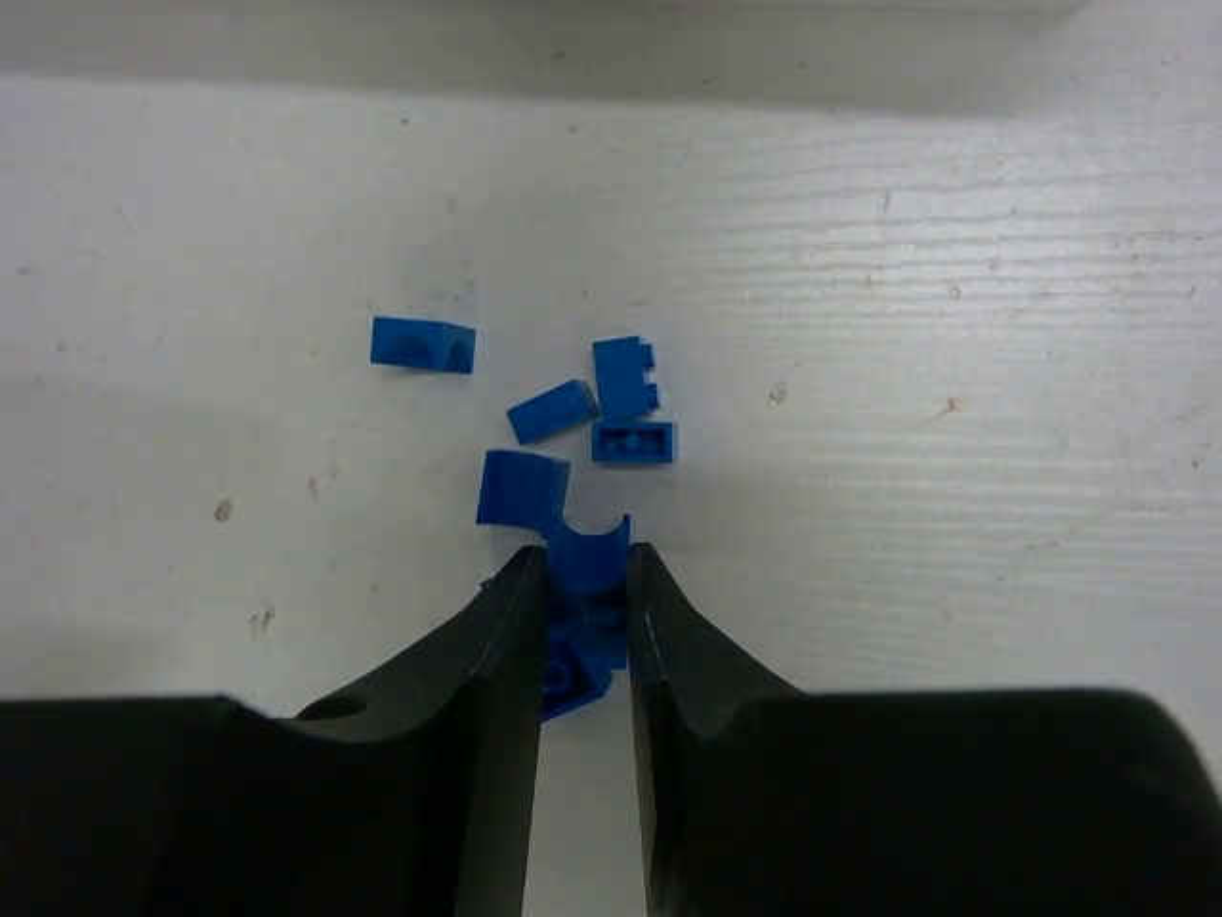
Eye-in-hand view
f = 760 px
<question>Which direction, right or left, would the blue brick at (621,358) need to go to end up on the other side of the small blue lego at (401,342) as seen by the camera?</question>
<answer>Left.</answer>
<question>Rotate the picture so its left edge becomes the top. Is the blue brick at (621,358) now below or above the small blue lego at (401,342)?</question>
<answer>Below.</answer>
